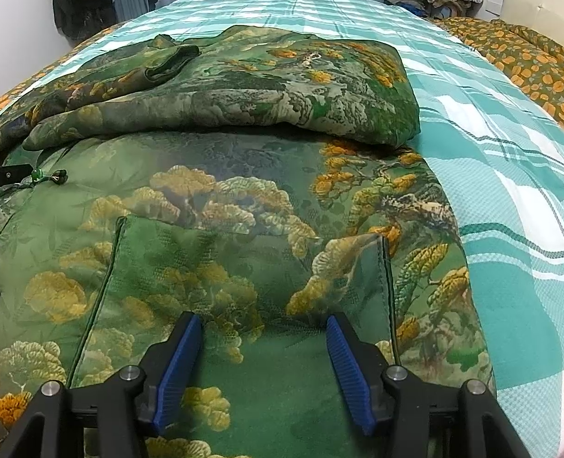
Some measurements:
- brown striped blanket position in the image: Brown striped blanket not visible
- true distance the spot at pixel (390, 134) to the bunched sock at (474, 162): Not found
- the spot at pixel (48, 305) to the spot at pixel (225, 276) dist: 86 millimetres
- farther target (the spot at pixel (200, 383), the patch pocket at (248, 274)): The patch pocket at (248, 274)
